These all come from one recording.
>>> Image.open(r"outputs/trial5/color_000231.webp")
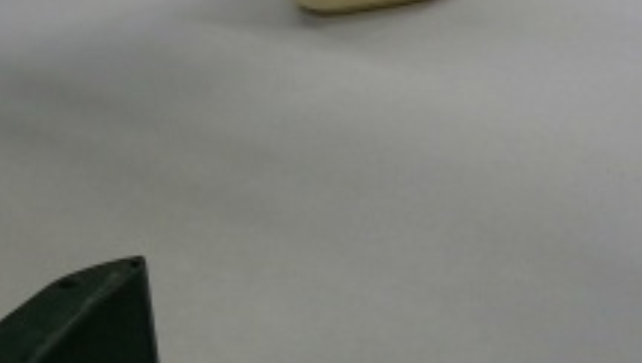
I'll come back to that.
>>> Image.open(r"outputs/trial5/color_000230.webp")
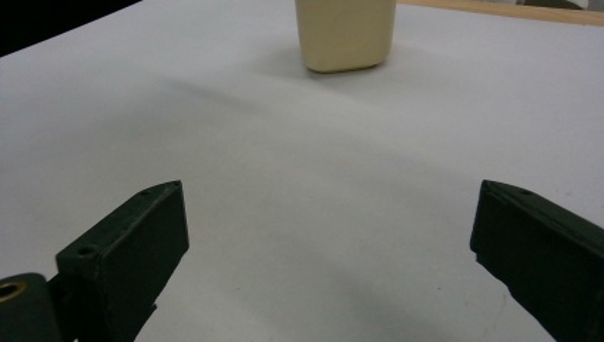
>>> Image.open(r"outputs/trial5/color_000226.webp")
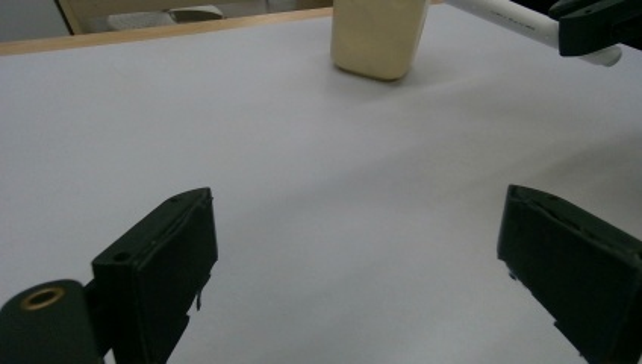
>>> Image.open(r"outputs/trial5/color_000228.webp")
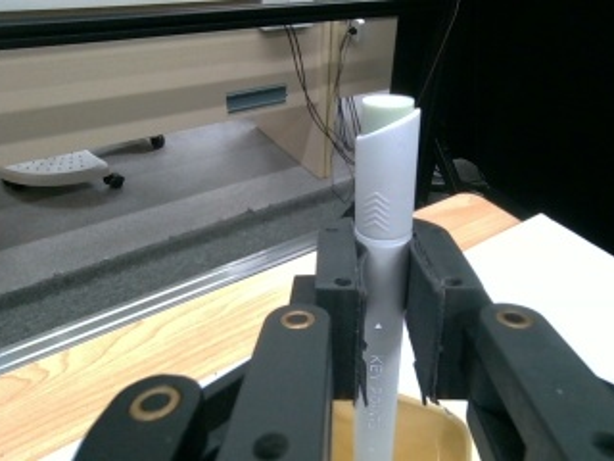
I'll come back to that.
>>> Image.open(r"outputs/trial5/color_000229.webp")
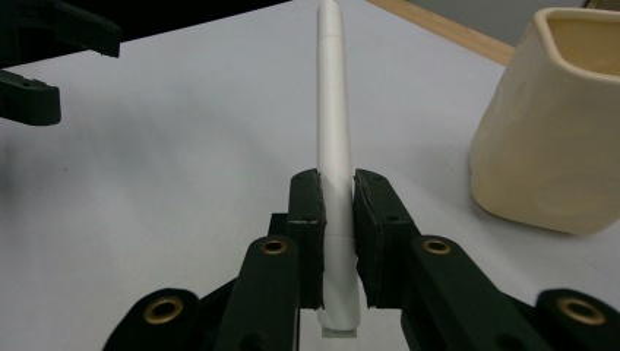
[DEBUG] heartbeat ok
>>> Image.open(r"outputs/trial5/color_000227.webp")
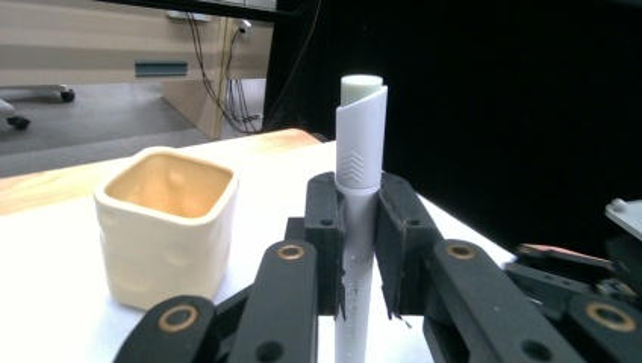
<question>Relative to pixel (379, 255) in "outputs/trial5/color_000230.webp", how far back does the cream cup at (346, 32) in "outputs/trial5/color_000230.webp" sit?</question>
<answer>9.6 centimetres.</answer>
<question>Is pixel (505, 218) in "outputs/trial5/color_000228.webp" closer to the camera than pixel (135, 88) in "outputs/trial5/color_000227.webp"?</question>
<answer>Yes.</answer>
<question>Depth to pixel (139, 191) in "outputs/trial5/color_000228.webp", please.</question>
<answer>163.8 centimetres.</answer>
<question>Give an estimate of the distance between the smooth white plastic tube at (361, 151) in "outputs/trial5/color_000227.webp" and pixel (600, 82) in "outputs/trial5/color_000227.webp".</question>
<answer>112.9 centimetres.</answer>
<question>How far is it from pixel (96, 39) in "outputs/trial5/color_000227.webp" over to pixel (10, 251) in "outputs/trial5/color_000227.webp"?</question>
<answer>118.6 centimetres.</answer>
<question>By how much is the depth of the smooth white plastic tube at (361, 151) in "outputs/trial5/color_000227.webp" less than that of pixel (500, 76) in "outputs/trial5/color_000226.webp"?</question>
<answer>27.5 centimetres.</answer>
